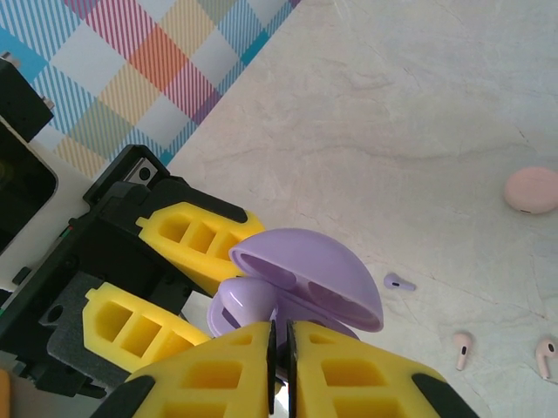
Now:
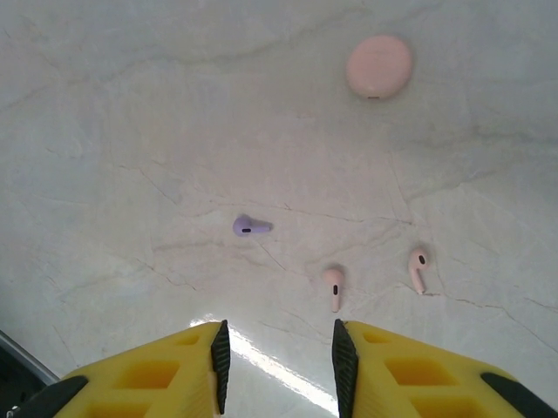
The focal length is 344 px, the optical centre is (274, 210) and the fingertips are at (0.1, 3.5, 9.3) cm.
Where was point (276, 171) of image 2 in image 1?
[428, 248]
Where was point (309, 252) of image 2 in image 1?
[444, 316]
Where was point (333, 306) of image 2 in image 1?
[458, 365]
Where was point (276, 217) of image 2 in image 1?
[421, 282]
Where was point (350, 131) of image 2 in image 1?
[499, 232]
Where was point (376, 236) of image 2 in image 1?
[508, 319]
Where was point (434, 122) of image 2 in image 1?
out of view
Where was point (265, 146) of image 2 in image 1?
[422, 227]
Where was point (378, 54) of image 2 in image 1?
[536, 181]
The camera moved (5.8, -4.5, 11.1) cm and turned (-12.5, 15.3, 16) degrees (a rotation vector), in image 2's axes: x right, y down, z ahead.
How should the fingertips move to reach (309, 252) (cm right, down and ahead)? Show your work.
Same point in image 1: (444, 316)
Lens distortion: small
With the camera's turn undone = (444, 316) rotated by (12.5, -15.3, -16) degrees = (348, 200)
Disparity in y = 200 − 252 = -52 px
Pixels from centre = 200 − 210 = -10 px
Depth = (focal length × move down − pixels from centre × move ahead) / disparity = (344 × (-4.5) − (-10) × 11.1) / (-52) = (-1548 − (-111)) / (-52) = -1437 / (-52) = 27.6 cm
Right of the camera = (x − centre x) × depth / focal length = (309 − 274) × 27.6 / 344 = 2.8 cm
Down from the camera = (y − centre y) × depth / focal length = (252 − 210) × 27.6 / 344 = 3.4 cm
From the fingertips = (right, down, depth) − fingertips = (2.8, 3.4, 27.6) − (0.1, 3.5, 9.3) = (2.7, -0.1, 18.3) cm
Between the fingers? no
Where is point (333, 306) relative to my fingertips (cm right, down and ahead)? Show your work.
Same point in image 1: (458, 365)
Lens distortion: small
With the camera's turn undone = (458, 365) rotated by (12.5, -15.3, -16) degrees = (367, 236)
Disparity in y = 236 − 306 = -70 px
Pixels from centre = 236 − 210 = 26 px
Depth = (focal length × move down − pixels from centre × move ahead) / disparity = (344 × (-4.5) − 26 × 11.1) / (-70) = (-1548 − 288.6) / (-70) = -1836.6 / (-70) = 26.2 cm
Right of the camera = (x − centre x) × depth / focal length = (333 − 274) × 26.2 / 344 = 4.5 cm
Down from the camera = (y − centre y) × depth / focal length = (306 − 210) × 26.2 / 344 = 7.3 cm
From the fingertips = (right, down, depth) − fingertips = (4.5, 7.3, 26.2) − (0.1, 3.5, 9.3) = (4.4, 3.8, 16.9) cm
Between the fingers? no
